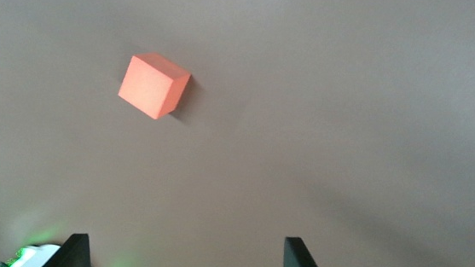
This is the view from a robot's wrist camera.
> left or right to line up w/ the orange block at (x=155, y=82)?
left
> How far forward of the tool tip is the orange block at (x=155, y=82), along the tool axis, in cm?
25.7 centimetres
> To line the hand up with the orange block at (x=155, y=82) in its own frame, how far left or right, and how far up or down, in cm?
left by 5.6 centimetres; up by 9.8 centimetres
